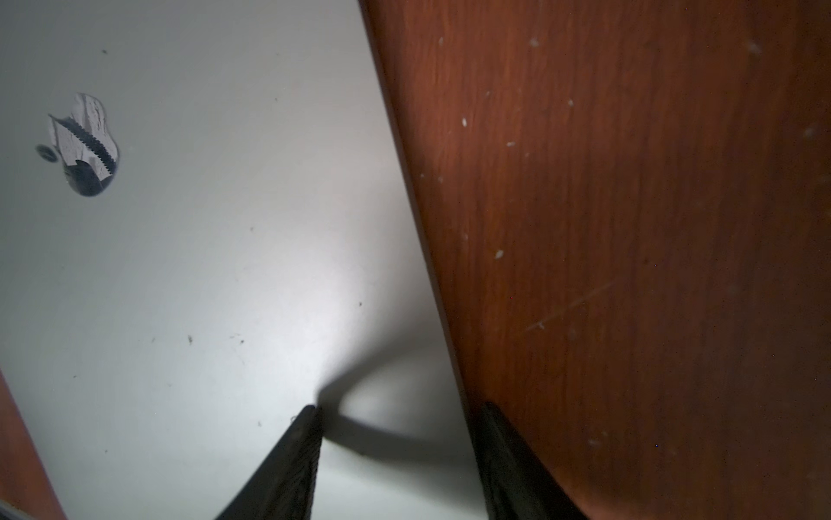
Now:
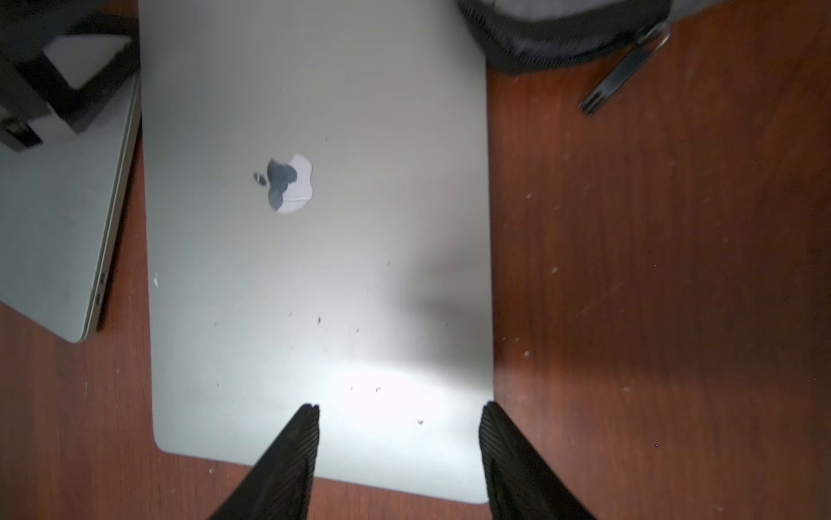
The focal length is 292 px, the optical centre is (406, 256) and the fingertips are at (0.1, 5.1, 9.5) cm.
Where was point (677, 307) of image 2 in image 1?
[706, 329]
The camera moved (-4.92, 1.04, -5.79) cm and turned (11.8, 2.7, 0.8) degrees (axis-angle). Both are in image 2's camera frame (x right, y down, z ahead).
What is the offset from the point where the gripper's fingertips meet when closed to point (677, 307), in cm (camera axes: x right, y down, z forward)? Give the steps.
In image 1: (706, 329)
Lens distortion: small
Without the rotation = (706, 329) rotated by (-11.8, -2.7, -0.8) degrees = (701, 388)
Parallax in y = 388 - 307 = 81 px
Pixels from centre = 388 - 256 = 132 px
Depth = (focal length * move down - pixels from centre * move ahead) / parallax = (292 * 1.04 - 132 * (-5.79)) / 81 = (303.68 - (-764.28)) / 81 = 1067.96 / 81 = 13.2 cm
Right of the camera: about 12.3 cm
Down from the camera: about 2.1 cm
Offset = (right, down, depth) - fingertips = (12.3, 2.1, 13.2) - (0.1, 5.1, 9.5) = (12.2, -3.0, 3.7) cm
If I closed now, would that point be between the fingertips? no
